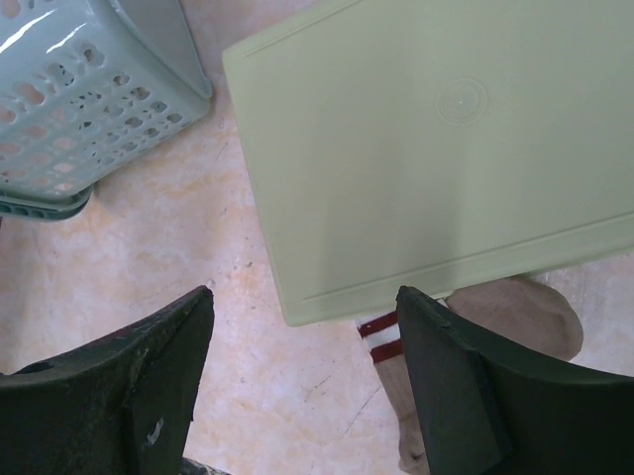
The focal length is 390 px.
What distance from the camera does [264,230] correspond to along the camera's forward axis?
0.244 metres

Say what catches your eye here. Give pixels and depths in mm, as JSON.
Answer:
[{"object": "pale green upside-down box", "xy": [436, 148], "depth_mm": 211}, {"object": "tan sock", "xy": [515, 316], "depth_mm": 267}]

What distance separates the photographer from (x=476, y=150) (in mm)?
203

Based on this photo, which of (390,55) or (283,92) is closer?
(390,55)

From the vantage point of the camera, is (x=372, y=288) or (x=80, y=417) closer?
(x=80, y=417)

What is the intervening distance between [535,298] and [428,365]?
0.539 ft

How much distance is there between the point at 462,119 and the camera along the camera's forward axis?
0.207 metres

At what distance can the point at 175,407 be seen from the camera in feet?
0.347

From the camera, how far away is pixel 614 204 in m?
0.182

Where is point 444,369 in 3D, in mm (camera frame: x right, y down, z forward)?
(33, 33, 100)

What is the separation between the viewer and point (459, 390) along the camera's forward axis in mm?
90

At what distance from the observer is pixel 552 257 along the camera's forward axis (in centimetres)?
19.0

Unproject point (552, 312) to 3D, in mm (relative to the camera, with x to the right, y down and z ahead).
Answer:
(147, 45, 241)

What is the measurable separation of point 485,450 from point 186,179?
341mm

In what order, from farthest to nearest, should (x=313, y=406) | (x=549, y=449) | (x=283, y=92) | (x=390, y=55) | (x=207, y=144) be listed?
(x=207, y=144)
(x=313, y=406)
(x=283, y=92)
(x=390, y=55)
(x=549, y=449)

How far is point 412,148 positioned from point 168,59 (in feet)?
0.609

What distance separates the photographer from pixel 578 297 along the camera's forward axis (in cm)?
25.8

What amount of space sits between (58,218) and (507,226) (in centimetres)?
36.6
